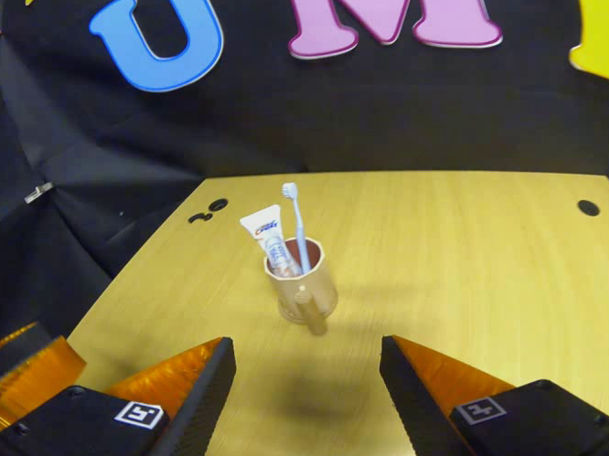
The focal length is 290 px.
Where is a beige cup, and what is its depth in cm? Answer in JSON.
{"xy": [306, 294], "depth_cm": 31.9}
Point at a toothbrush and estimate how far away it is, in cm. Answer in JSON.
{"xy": [303, 251], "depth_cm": 36.6}
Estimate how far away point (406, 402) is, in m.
0.09
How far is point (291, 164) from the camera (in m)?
0.70
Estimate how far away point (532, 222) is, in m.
0.41
